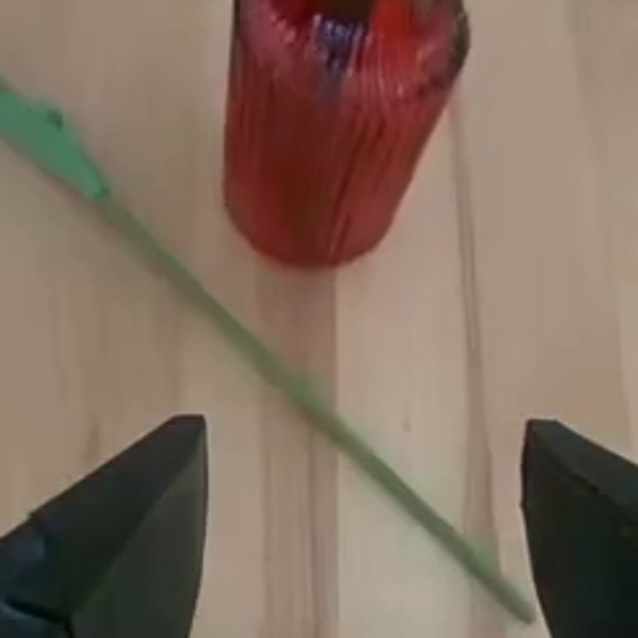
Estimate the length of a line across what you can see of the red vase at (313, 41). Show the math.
Actual size ≈ 5.8 cm
Edge pixels: (234, 6), (446, 100)
Apparent size = sqrt((446 - 234)^2 + (100 - 6)^2) = 232 px
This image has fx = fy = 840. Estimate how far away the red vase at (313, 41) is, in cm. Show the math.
Depth = focal length * actual size / apparent size = 840 * 5.8 / 232 = 21.0 cm
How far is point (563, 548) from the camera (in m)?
0.090
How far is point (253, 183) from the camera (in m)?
0.242
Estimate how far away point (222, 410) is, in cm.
24.9
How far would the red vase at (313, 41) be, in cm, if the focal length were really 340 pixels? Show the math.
Depth = focal length * actual size / apparent size = 340 * 5.8 / 232 = 8.5 cm
